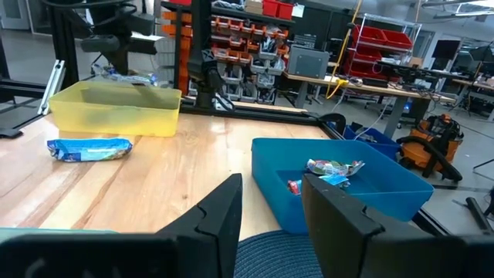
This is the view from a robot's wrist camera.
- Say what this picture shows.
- A gripper's dark fingers point toward a wooden table holding a yellow bin, a blue bin and some shiny packets, with a workshop behind.
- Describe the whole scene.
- A wooden table stands in a workshop, with a see-through yellow bin and a blue packet on the left and a blue bin holding a few packets on the right. Two dark gripper fingers reach in from the bottom of the view. Behind the table are workbenches, racks of red and orange bins, and an orange and black machine on the floor.
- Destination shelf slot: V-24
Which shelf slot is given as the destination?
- V-24
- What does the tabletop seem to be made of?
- Light-coloured wood
- what's the in-plane offset to the blue tray near (401, 194) from the tool tip's line
Answer in mm. Return JSON. Use signs: + is right and up.
- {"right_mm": 209, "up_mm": -143}
- Range to the blue tray near (401, 194), in mm? Return JSON.
- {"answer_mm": 358}
